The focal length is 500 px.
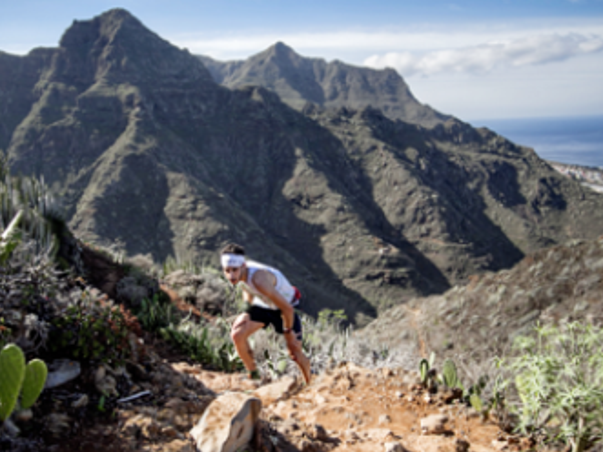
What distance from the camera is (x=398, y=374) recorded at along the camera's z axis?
6684mm

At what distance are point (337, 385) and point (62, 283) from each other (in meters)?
3.52

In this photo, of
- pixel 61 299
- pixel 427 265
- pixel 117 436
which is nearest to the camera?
pixel 117 436

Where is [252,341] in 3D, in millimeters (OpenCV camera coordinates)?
(-820, 1902, 8071)

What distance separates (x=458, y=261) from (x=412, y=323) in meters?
61.0

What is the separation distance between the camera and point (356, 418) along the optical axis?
5.46 meters

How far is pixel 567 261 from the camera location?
10.9m

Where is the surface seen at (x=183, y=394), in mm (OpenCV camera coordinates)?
(-1220, 1731, 4976)

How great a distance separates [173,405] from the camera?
4458 mm

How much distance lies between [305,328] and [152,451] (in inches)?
255

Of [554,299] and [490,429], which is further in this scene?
[554,299]

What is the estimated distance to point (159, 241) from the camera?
56646mm

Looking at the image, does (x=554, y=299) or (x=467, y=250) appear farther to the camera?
(x=467, y=250)

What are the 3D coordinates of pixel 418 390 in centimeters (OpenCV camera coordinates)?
(140, 202, 610)

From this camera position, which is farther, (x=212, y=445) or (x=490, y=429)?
(x=490, y=429)

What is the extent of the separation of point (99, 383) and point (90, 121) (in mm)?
82090

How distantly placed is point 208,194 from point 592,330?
62.6 m

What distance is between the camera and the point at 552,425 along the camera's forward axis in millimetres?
4808

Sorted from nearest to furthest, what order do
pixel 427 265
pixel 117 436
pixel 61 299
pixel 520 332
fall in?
pixel 117 436 < pixel 61 299 < pixel 520 332 < pixel 427 265

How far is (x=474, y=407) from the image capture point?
5413mm

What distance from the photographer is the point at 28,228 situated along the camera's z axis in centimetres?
877

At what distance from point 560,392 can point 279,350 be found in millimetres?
4135

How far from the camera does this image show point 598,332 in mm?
4528
